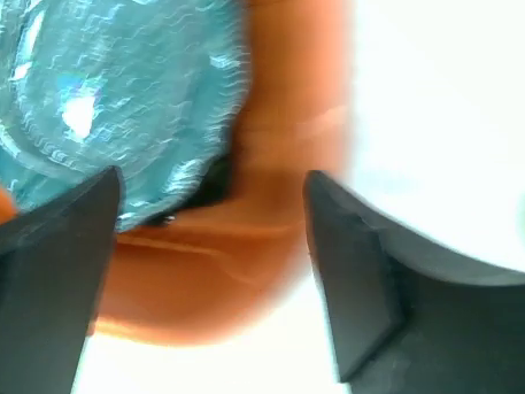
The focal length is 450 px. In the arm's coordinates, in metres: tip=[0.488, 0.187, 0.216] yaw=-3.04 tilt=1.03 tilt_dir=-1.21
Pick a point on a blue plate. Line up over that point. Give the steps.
Blue plate: at (102, 54)
Where the gripper would land: (331, 175)
Error right in the picture: about -0.116 m
Error up in the picture: about 0.074 m
Picture right, in the arm's axes = (cos(yaw), sin(yaw)) = (cos(-3.04), sin(-3.04)) = (-0.995, -0.101)
Picture up, in the arm's axes = (-sin(yaw), cos(yaw)) = (0.101, -0.995)
Move = error right * picture right + error up * picture up = -0.116 * (-0.995, -0.101) + 0.074 * (0.101, -0.995) = (0.123, -0.062) m
Target = tip + move = (0.488, 0.187) + (0.123, -0.062) = (0.611, 0.125) m
Distance to move = sqrt(0.123^2 + (-0.062)^2) = 0.138 m
Lined up before the move (within 0.02 m)? 0.138 >= 0.02, so no
